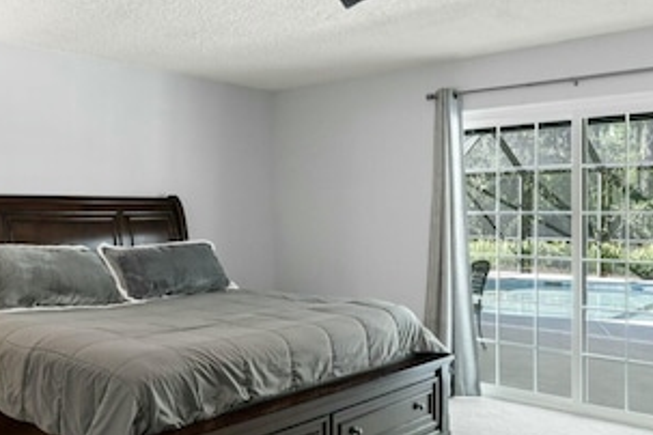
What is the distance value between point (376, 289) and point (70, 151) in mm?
2568

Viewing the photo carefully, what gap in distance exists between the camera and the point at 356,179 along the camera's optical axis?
571 cm

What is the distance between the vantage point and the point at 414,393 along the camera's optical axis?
3654 millimetres

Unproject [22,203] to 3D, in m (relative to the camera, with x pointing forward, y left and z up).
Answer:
(4.31, 1.97, 0.09)

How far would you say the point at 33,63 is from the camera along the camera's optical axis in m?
4.48

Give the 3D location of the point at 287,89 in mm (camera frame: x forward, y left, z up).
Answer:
(6173, 361, 1135)

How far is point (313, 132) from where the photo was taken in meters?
6.00

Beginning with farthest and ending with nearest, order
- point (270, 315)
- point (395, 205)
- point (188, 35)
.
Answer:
point (395, 205) → point (188, 35) → point (270, 315)

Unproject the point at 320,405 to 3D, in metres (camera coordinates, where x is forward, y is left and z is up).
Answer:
(3.03, 0.04, -0.82)

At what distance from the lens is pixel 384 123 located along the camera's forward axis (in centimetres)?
555

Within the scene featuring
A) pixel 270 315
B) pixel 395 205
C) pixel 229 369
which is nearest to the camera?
pixel 229 369

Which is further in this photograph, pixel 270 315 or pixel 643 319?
pixel 643 319

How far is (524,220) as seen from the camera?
5.04 metres

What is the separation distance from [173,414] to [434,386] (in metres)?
1.75

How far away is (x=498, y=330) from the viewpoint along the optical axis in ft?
17.0

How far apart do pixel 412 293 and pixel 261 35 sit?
227 centimetres

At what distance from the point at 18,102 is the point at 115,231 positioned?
109 cm

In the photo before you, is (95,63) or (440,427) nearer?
(440,427)

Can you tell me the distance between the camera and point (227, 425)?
2622 millimetres

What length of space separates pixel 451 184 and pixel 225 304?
1964mm

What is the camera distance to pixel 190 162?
556cm

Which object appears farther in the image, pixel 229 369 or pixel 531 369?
pixel 531 369

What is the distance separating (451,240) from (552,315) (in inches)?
32.5
